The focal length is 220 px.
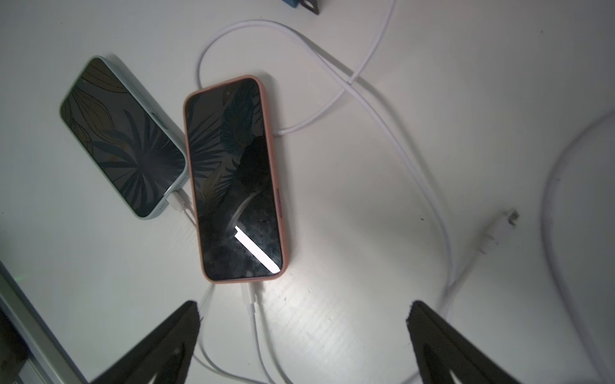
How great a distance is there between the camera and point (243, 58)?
0.190 m

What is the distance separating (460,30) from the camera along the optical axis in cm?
15.5

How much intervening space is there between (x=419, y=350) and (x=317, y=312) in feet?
0.311

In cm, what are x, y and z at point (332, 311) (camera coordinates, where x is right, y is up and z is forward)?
(2.3, -8.9, 16.8)

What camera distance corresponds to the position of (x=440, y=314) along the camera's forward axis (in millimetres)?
152

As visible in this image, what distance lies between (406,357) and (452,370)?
11.0 cm

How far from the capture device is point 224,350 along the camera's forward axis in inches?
7.31

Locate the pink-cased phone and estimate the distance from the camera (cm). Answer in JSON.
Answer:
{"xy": [232, 180], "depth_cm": 17.3}

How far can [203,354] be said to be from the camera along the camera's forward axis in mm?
189

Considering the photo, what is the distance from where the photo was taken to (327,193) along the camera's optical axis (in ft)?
0.562

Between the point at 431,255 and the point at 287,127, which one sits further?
the point at 287,127

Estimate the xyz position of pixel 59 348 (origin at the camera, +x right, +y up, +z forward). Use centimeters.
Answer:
(-25.2, -15.5, 22.3)

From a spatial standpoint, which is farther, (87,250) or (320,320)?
(87,250)

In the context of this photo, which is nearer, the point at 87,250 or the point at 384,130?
the point at 384,130

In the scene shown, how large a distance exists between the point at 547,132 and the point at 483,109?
40mm

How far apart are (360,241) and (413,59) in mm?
133

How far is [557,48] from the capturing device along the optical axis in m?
0.143

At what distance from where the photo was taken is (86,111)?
8.24 inches
